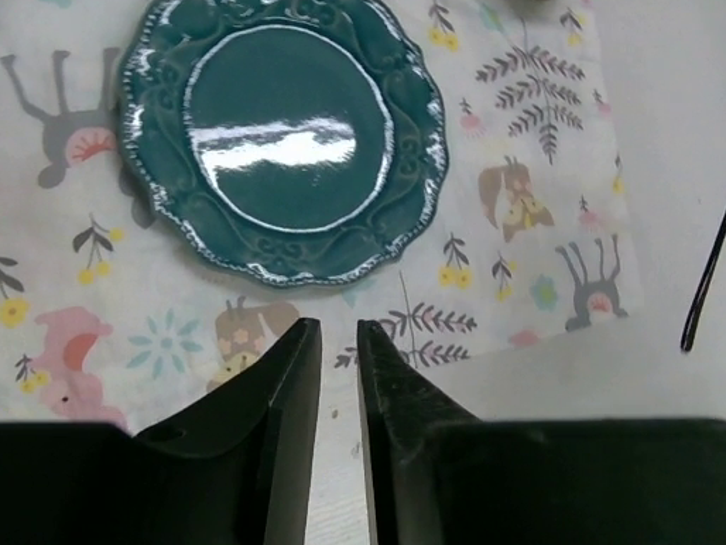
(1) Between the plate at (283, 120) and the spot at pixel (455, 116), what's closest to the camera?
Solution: the plate at (283, 120)
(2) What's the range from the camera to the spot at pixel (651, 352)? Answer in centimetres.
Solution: 46.9 centimetres
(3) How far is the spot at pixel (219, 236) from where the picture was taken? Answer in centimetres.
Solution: 31.0 centimetres
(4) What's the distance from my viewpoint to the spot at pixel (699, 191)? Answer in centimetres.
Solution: 51.1 centimetres
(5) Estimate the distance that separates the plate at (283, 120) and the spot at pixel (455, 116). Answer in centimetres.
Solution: 13.2 centimetres
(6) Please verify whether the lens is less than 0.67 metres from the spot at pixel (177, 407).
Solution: yes
